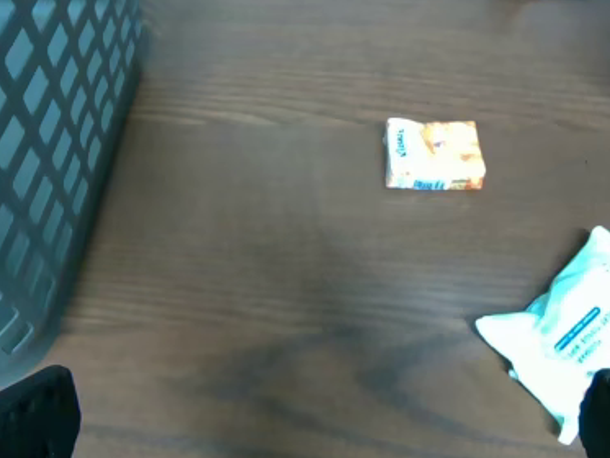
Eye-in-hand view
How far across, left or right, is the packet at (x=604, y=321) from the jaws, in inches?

Just about 6.8 inches to the right.

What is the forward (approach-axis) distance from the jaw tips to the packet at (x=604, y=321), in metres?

0.194 metres or so.

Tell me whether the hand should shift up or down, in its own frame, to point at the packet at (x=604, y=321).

You'd move down.

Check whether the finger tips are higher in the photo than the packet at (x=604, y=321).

No.

